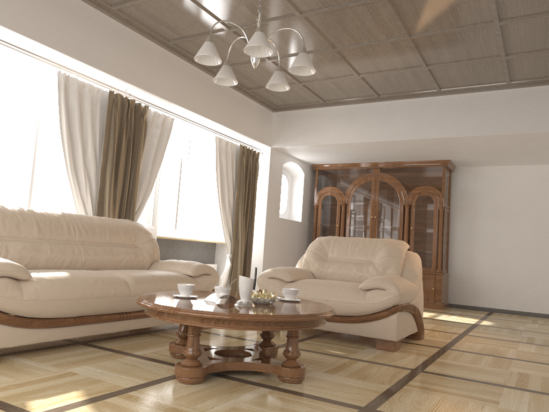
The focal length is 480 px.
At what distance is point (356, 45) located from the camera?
16.2 ft

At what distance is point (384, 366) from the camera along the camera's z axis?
3.13 metres

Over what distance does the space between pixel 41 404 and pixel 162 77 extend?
13.1 ft

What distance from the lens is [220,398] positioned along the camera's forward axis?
2222 mm

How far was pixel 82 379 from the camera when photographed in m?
2.38

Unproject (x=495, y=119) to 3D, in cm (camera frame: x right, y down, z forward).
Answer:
(270, -105, 581)

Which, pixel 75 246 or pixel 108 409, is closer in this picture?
pixel 108 409

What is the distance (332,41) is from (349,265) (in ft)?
7.60

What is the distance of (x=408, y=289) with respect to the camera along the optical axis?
385cm

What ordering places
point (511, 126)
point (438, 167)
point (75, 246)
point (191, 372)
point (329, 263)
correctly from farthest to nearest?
point (438, 167) > point (511, 126) > point (329, 263) > point (75, 246) > point (191, 372)

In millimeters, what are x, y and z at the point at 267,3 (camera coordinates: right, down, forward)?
(-60, -1813, 4259)

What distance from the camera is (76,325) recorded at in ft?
9.75

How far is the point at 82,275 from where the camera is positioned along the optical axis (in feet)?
9.99

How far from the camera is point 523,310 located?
717cm

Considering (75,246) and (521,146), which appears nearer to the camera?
(75,246)

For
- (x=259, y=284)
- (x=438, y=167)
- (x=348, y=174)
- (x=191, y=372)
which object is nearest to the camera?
(x=191, y=372)

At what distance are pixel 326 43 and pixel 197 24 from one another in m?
1.33

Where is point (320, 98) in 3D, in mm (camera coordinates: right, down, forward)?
(647, -1510, 6712)

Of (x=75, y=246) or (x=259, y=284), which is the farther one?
(x=259, y=284)

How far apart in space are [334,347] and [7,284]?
2.29 m

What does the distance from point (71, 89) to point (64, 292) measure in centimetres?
239

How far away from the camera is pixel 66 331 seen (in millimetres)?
2902

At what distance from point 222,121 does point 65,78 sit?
223cm
